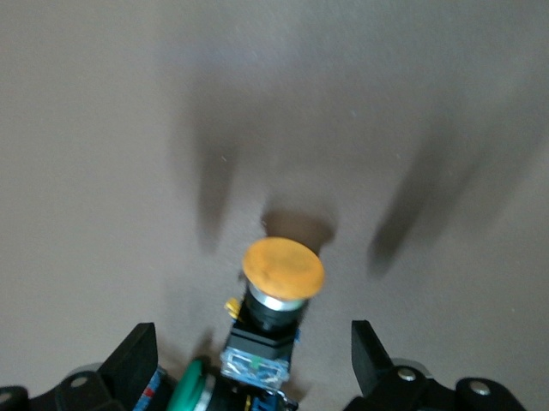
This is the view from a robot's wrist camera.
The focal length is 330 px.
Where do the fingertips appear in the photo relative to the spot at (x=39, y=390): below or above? Above
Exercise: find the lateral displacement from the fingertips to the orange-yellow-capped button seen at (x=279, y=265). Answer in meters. Right: 0.012 meters
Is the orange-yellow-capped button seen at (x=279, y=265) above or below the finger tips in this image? Above
